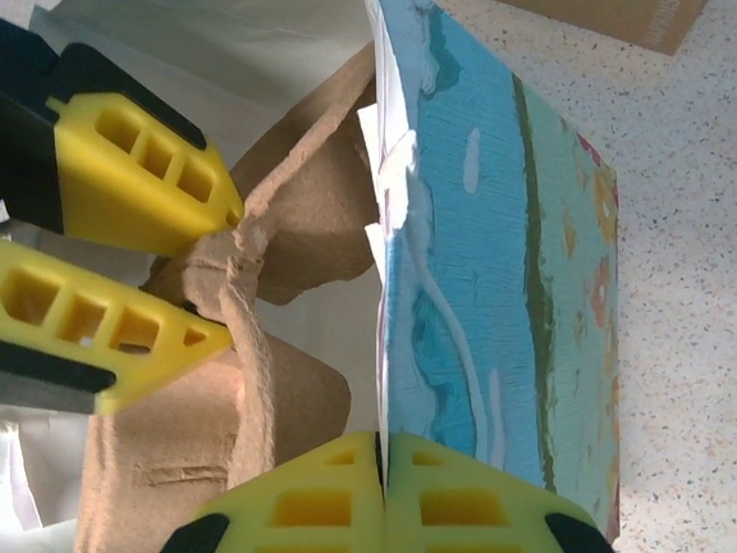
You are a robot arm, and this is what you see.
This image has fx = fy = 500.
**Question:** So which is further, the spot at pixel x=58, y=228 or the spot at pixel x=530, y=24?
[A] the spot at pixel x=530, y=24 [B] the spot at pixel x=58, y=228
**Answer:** [A] the spot at pixel x=530, y=24

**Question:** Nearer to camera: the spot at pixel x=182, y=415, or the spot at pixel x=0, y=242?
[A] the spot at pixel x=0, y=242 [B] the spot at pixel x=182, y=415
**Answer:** [A] the spot at pixel x=0, y=242

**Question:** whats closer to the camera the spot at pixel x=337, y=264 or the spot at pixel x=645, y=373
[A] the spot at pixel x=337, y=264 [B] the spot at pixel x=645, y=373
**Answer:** [A] the spot at pixel x=337, y=264

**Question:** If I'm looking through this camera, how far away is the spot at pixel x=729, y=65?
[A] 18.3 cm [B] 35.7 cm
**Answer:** [B] 35.7 cm

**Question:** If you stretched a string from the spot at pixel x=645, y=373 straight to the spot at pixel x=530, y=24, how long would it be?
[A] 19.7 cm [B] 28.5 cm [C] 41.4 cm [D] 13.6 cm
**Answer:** [B] 28.5 cm

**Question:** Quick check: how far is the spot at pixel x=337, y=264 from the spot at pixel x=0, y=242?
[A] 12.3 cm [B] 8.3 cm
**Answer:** [B] 8.3 cm

